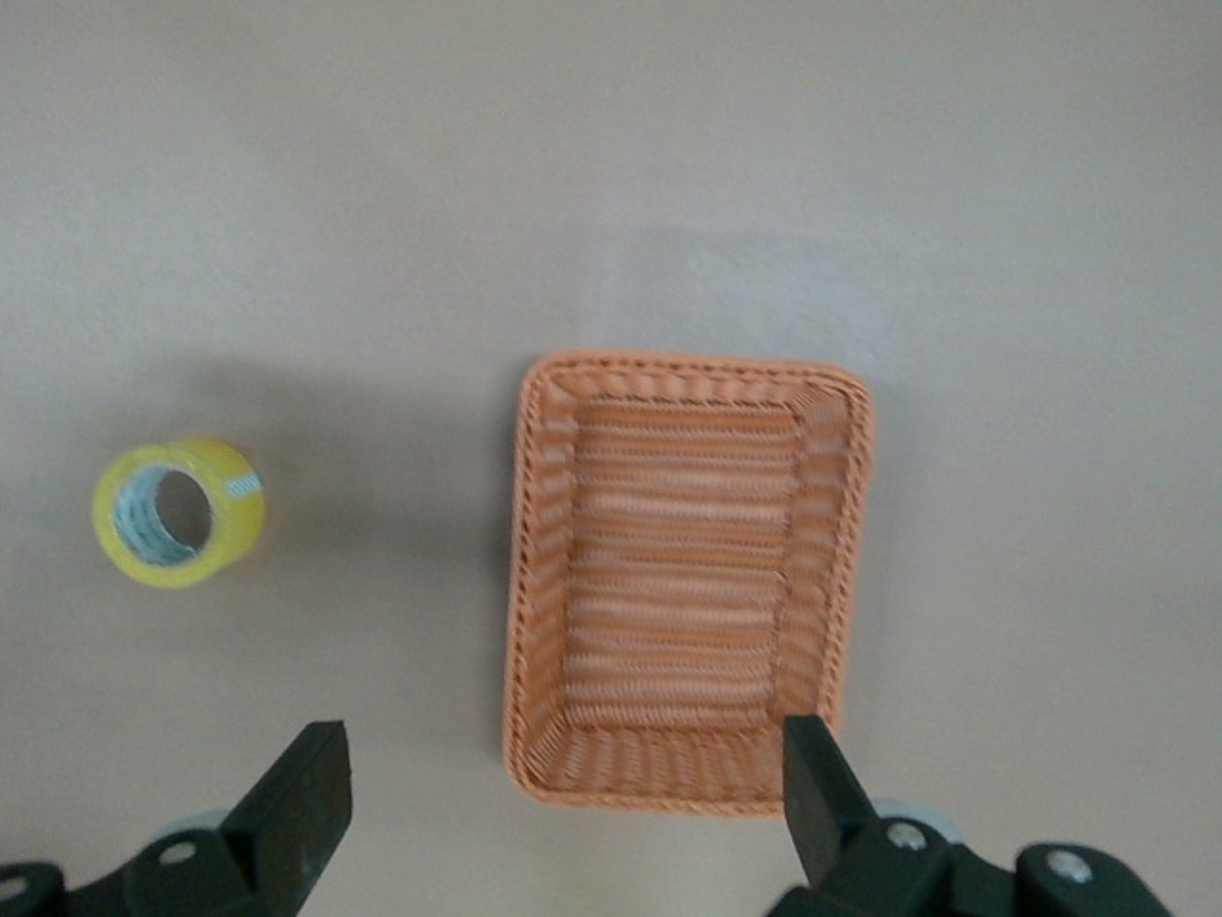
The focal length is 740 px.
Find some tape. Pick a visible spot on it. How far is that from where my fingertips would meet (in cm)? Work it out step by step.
Where the fingertips would meet: at (566, 730), depth ≈ 16.4 cm
Tape: at (159, 558), depth ≈ 55.8 cm
Forward = object depth - fingertip depth = 55.8 - 16.4 = 39.4 cm
Right of the fingertips ≈ -33.7 cm
Down from the fingertips ≈ 1.4 cm
Distance = √(forward² + right² + down²) = √(39.4² + (-33.7)² + 1.4²) = 51.9 cm
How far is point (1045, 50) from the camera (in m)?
0.528
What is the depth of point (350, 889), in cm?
63.6
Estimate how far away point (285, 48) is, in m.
0.542
